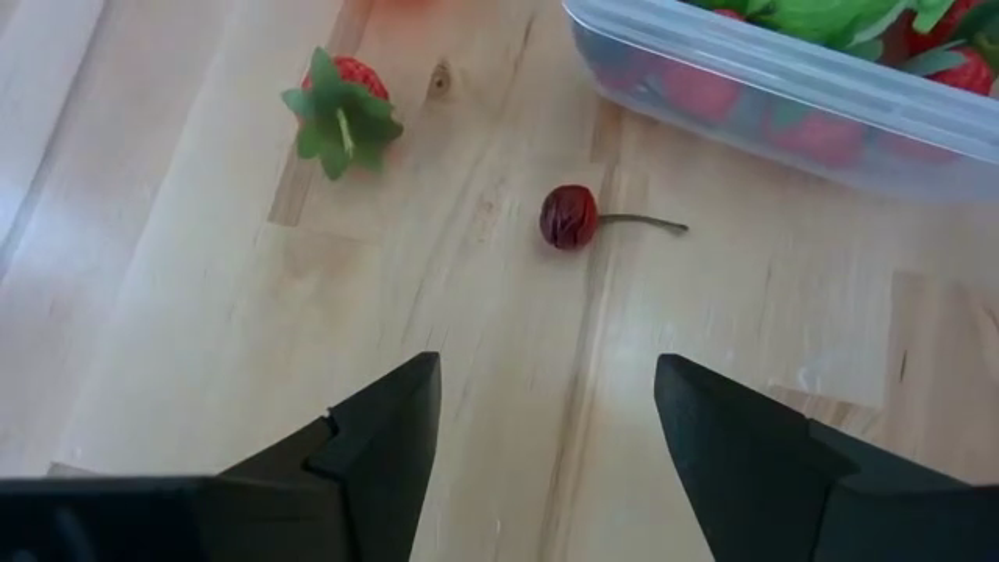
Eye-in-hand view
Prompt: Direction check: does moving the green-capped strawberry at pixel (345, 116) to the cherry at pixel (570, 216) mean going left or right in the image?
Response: Right

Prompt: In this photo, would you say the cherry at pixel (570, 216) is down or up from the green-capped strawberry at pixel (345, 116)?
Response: Down

